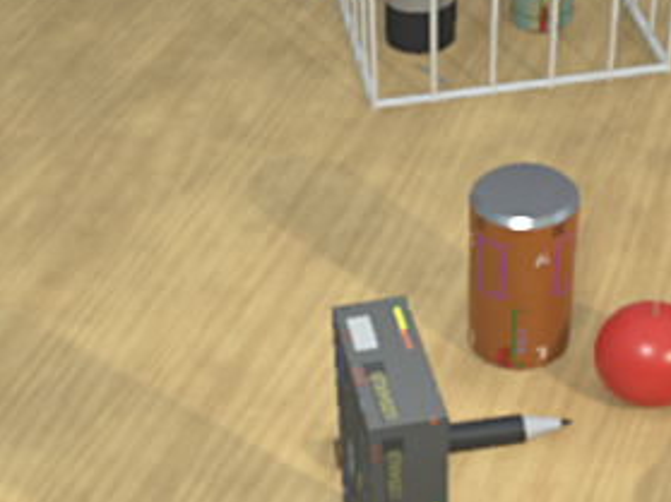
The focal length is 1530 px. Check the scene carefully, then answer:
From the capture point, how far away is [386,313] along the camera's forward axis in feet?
2.511

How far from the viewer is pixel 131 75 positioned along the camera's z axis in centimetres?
130.2

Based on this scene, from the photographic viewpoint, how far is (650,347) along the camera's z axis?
92.1cm

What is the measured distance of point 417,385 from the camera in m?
0.723

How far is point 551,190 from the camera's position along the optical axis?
3.075 feet
